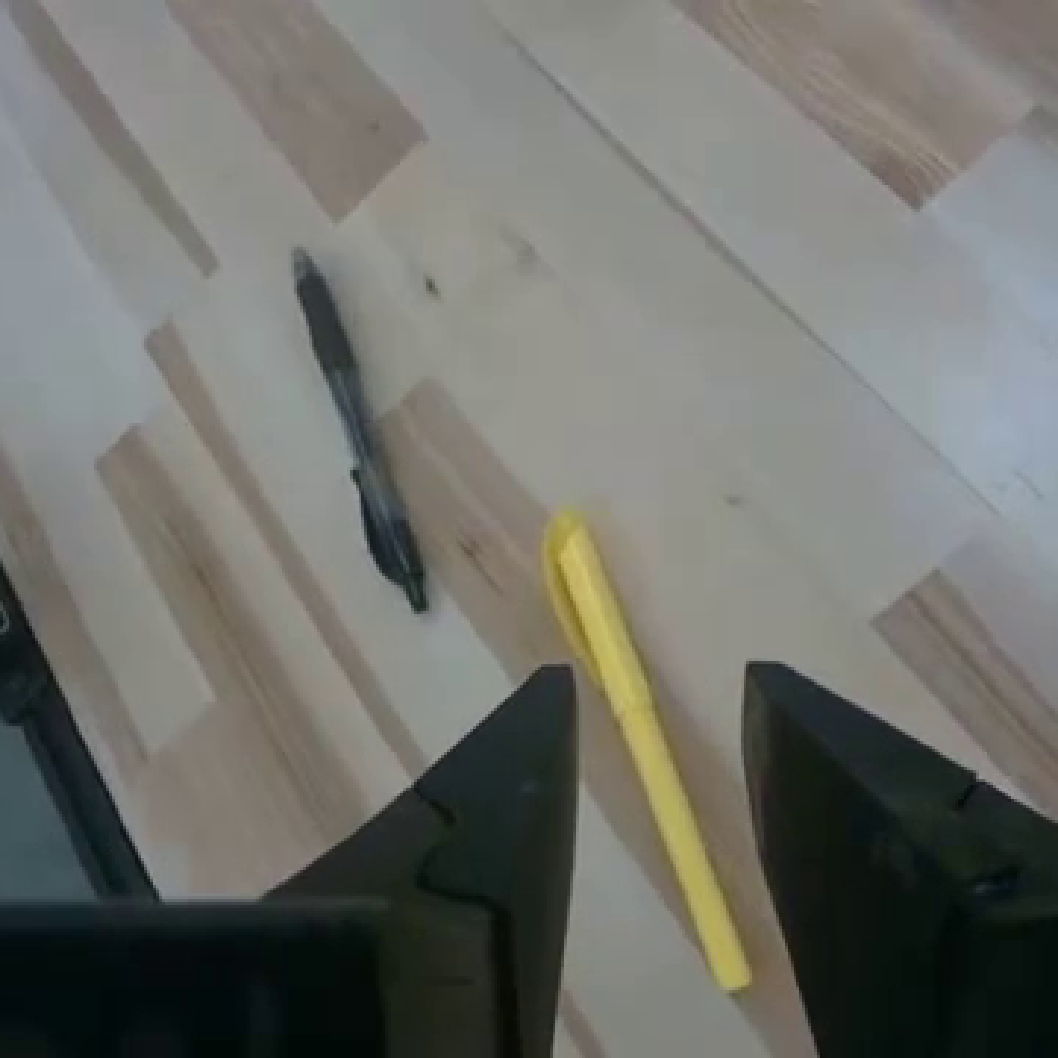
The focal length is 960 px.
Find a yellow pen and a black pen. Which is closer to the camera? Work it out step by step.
Yellow pen: pixel (636, 747), depth: about 26.2 cm
Black pen: pixel (368, 471), depth: about 31.0 cm
Compare the depths: 26.2 < 31.0
Closer to the camera: yellow pen
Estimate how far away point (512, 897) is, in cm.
6.1
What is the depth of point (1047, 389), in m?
0.248
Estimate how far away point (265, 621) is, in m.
0.321
